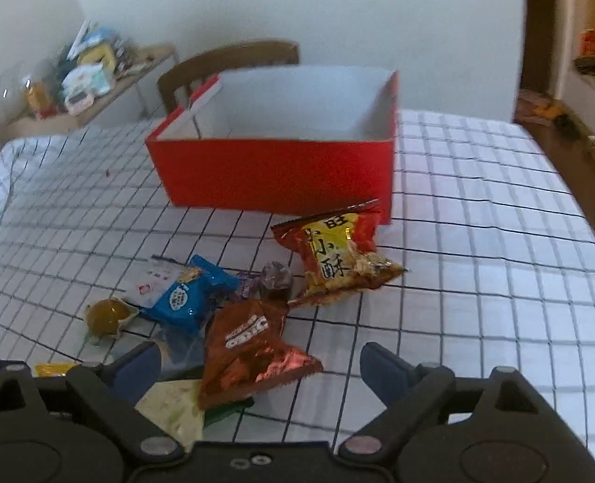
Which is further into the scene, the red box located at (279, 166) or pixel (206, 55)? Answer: pixel (206, 55)
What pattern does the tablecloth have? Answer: A grid of dark lines on white
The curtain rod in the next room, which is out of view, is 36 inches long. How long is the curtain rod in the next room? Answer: The curtain rod is 36 inches long.
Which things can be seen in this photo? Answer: There are several wrapped snacks, an open box, a table with a cloth, a wooden chair, a cluttered side surface and a black gripper.
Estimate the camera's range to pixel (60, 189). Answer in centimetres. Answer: roughly 54.8 cm
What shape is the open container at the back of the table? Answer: Rectangular
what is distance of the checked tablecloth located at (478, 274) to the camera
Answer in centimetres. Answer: roughly 31.7 cm
